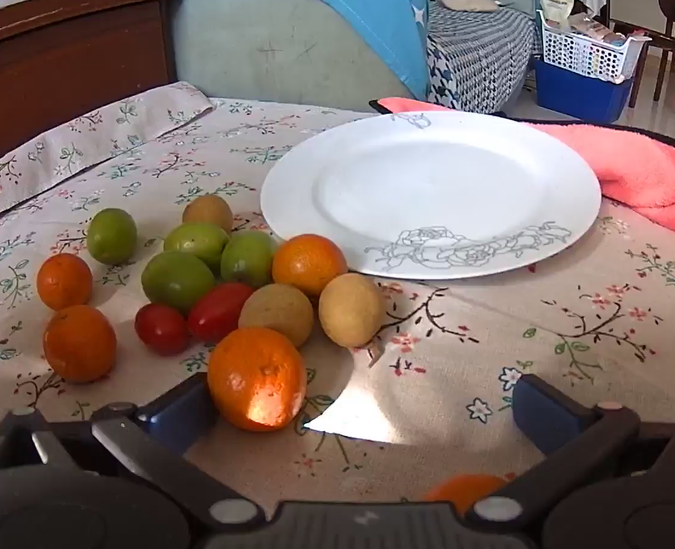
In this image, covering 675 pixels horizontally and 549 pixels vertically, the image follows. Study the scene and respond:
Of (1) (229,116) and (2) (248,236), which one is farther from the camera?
(1) (229,116)

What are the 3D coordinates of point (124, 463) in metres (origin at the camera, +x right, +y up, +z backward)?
(-0.037, -0.032, -0.067)

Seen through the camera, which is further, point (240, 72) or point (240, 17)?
point (240, 72)

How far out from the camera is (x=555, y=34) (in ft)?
4.64

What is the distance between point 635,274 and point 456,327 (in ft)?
0.39

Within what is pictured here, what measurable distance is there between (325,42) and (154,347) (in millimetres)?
385

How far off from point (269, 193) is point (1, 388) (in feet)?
0.61

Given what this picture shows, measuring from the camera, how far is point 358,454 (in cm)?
13.7

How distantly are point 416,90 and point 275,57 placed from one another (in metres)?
0.16

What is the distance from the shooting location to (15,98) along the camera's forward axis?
0.32 m

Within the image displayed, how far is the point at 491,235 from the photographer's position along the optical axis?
0.22 metres

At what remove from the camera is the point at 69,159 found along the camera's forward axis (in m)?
0.36

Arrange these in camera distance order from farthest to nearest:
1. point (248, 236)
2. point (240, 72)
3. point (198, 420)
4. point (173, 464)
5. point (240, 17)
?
point (240, 72) → point (240, 17) → point (248, 236) → point (198, 420) → point (173, 464)

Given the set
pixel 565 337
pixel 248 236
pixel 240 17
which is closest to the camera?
pixel 565 337

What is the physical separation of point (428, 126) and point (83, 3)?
0.36m

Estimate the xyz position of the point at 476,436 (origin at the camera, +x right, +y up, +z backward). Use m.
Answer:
(0.046, -0.055, -0.140)

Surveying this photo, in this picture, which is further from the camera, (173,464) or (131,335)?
(131,335)

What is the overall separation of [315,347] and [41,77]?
398mm

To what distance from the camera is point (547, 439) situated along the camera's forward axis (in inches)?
3.94

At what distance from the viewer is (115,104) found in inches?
16.31

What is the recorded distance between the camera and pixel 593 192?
0.746 ft

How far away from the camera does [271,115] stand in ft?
1.51

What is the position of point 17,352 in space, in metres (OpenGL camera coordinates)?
(-0.158, -0.038, -0.178)
